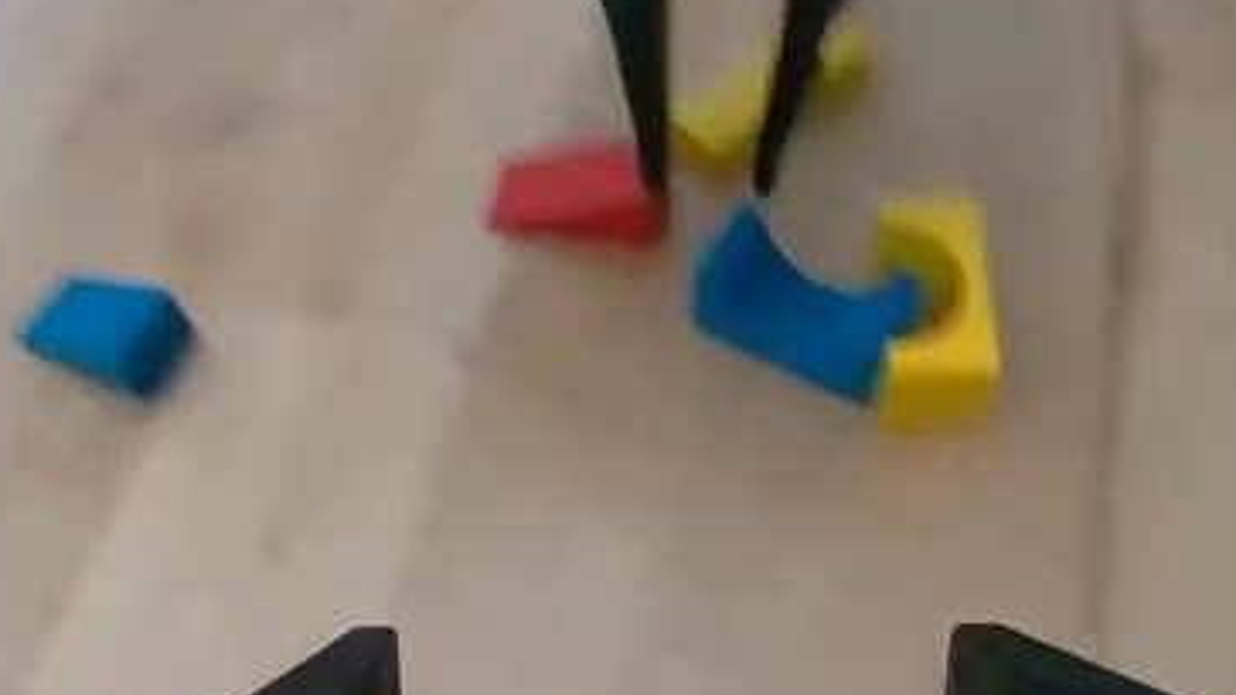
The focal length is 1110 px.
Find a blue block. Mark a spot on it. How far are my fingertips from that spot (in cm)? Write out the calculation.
Where the fingertips would meet: at (663, 689), depth ≈ 11.0 cm
Blue block: at (818, 328), depth ≈ 32.2 cm
Ahead = object depth - fingertip depth = 32.2 - 11.0 = 21.2 cm
Right of the fingertips ≈ 6.5 cm
Down from the fingertips ≈ -6.8 cm
Distance = √(ahead² + right² + down²) = √(21.2² + 6.5² + (-6.8)²) = 23.2 cm
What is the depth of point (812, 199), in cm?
36.7
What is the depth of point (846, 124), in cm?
37.9
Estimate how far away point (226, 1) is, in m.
0.432
